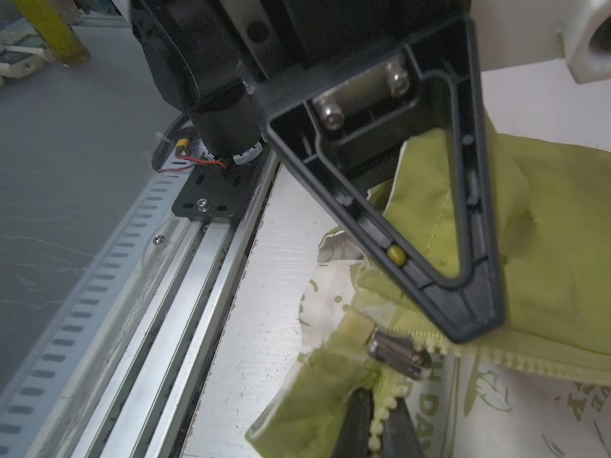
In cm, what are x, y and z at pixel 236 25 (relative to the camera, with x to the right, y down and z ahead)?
(-1.8, -5.1, 8.4)

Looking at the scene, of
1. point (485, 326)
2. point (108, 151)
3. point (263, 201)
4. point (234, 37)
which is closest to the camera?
point (485, 326)

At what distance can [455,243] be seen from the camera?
73 millimetres

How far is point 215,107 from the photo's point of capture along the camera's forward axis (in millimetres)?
291

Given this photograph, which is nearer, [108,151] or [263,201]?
[263,201]

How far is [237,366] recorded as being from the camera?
8.92 inches

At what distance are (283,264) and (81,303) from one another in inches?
6.80

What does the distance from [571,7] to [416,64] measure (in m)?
0.06

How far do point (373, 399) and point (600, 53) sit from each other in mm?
128

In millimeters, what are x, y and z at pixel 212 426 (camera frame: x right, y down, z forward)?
(-62, 127, 207)

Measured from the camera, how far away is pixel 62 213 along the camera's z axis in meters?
0.35

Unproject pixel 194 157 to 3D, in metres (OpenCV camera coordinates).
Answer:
(-0.124, -0.078, 0.369)

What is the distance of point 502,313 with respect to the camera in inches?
2.38

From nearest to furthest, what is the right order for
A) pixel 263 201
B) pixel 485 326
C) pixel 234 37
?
pixel 485 326 < pixel 234 37 < pixel 263 201

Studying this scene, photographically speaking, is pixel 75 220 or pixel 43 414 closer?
pixel 43 414

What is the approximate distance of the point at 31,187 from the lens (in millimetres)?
388

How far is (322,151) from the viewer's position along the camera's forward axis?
8.7cm

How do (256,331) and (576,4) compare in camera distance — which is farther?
(256,331)

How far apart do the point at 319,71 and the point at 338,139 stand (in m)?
0.02

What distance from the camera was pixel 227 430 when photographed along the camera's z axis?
0.20 m

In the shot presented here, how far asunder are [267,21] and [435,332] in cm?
9.3

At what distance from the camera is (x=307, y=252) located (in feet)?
0.90

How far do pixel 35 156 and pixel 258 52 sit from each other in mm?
457
